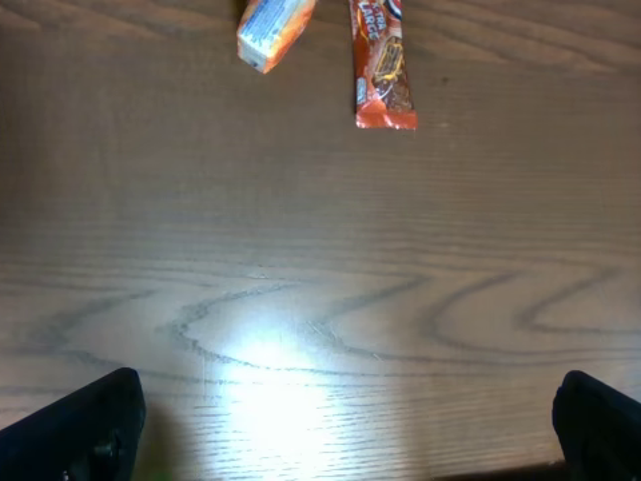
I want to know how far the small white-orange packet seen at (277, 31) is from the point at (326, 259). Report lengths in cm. Around 17.0 centimetres.
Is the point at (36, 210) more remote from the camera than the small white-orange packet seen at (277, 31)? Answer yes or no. Yes.
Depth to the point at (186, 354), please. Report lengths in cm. Around 34.9 centimetres.
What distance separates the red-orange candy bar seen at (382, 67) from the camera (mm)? Around 307 millimetres.
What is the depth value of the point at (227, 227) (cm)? Around 33.8 centimetres.
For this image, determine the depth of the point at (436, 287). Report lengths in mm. Around 371 millimetres.
